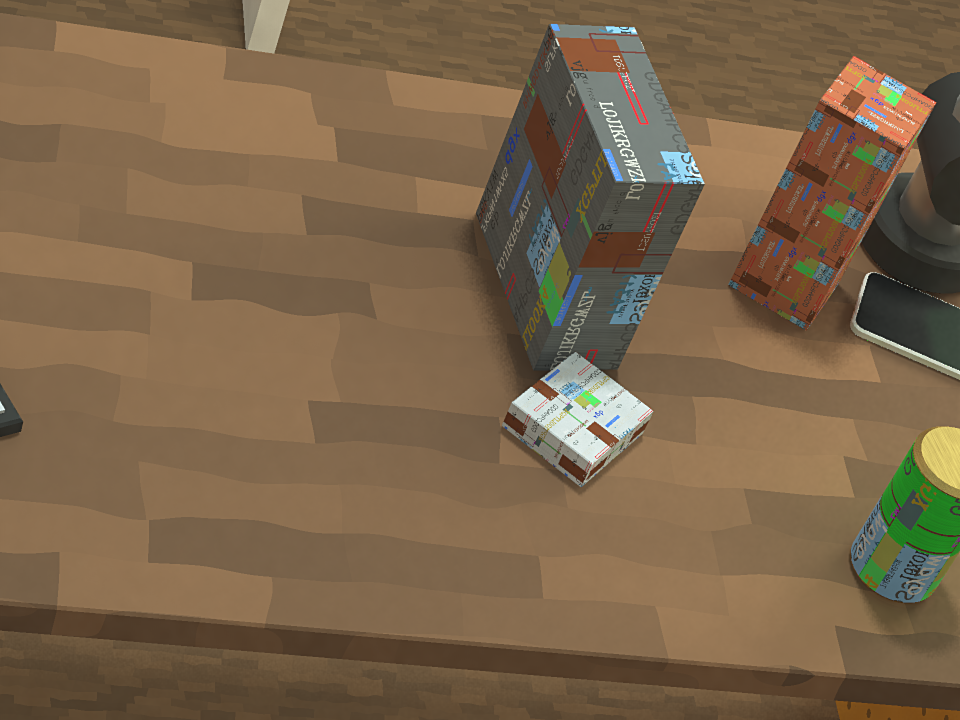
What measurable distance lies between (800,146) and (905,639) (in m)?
0.369

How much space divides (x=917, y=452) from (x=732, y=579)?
0.155 m

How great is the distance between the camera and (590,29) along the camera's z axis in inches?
72.47

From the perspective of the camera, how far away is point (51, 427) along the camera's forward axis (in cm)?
170.1

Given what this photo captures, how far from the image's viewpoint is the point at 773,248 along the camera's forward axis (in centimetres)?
195.0

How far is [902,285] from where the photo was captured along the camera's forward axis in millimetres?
2036

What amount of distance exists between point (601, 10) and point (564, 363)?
1.698 metres

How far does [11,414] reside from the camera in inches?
66.16

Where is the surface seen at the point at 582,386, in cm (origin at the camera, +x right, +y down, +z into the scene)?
(7.3, 1.9, 183.0)

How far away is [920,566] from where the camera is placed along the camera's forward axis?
5.827 feet

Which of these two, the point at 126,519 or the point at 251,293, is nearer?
the point at 126,519

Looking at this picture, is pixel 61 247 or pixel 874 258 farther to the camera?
pixel 874 258

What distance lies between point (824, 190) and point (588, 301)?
21.0cm

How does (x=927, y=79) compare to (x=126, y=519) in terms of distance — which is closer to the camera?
(x=126, y=519)

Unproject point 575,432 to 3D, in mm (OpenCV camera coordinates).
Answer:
(67, 51, 1797)

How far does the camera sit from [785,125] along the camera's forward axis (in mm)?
3409

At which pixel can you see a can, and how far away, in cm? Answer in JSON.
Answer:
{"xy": [914, 522], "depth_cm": 175.3}

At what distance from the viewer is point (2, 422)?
167.4 centimetres
